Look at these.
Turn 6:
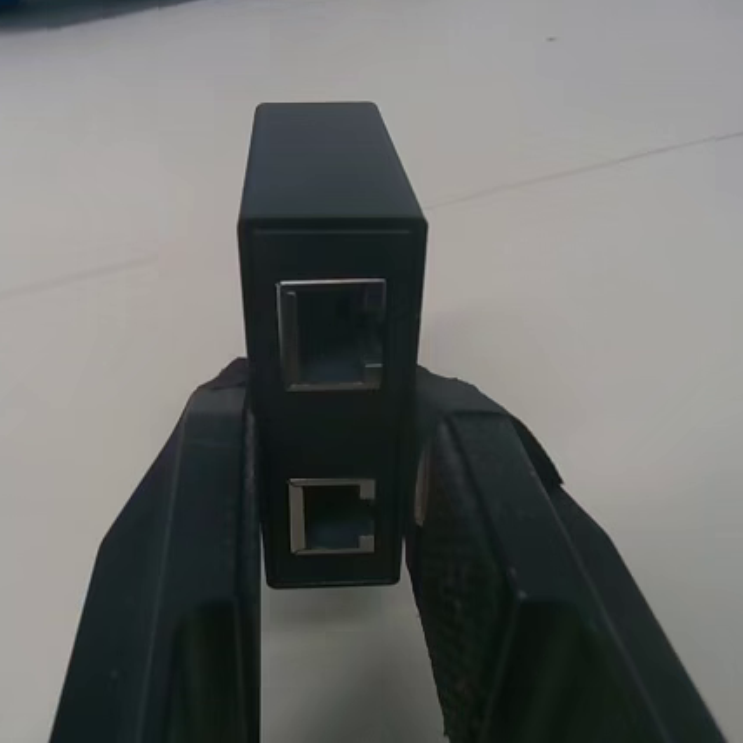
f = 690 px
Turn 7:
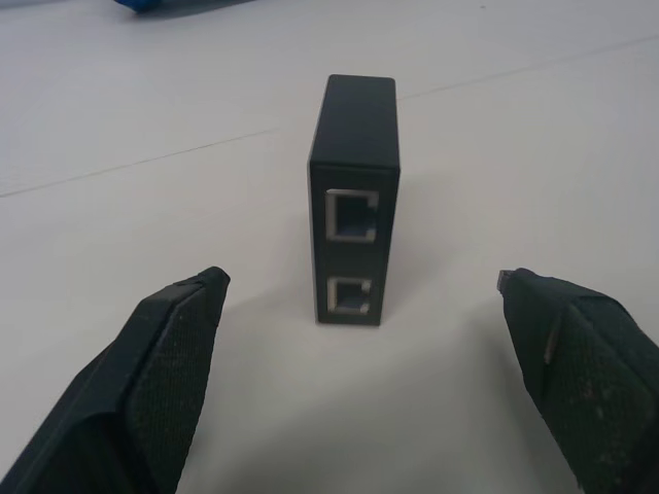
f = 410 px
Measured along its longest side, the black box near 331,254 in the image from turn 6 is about 2.9in.
